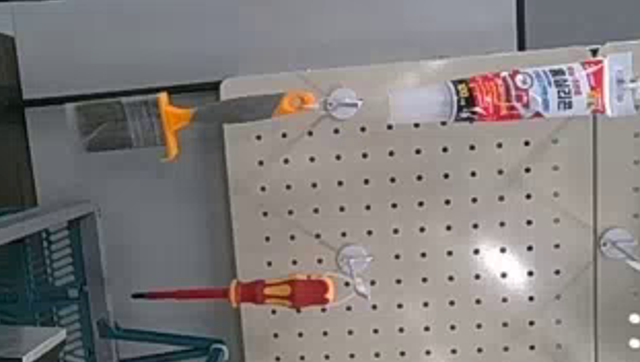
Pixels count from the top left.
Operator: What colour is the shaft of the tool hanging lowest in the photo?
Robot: The shaft is red.
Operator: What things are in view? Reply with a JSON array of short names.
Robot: ["brush", "screwdriver", "tube with printed label", "pegboard", "hooks", "plastic slatted object"]
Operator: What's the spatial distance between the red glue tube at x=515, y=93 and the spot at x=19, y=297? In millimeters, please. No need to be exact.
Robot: 492
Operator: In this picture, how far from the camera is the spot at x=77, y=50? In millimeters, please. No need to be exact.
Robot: 512
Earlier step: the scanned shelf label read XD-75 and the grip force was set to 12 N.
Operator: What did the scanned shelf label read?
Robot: The scanned shelf label read XD-75.
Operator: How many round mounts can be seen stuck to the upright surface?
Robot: There are three round mounts.
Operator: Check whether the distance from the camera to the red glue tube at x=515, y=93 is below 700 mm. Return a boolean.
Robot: True
